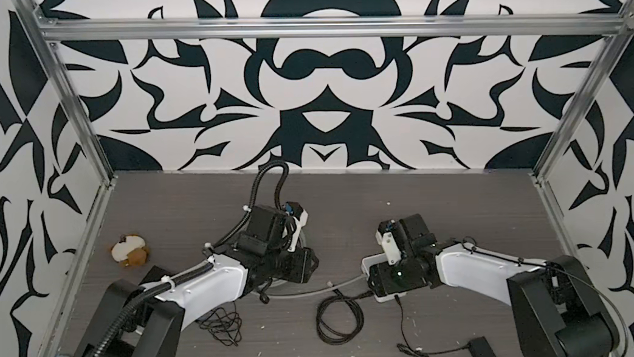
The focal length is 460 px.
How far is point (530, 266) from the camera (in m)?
0.587
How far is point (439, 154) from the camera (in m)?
1.249
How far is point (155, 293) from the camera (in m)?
0.530
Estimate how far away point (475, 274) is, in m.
0.657
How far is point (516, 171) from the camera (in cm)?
128.1
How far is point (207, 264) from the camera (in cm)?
63.0
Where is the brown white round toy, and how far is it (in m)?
(131, 250), 1.042 m
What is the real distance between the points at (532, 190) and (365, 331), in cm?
64.6
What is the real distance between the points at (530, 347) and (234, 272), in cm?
39.9
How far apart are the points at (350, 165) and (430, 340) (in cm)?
54.4
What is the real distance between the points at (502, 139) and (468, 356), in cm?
60.0
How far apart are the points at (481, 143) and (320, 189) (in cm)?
44.7
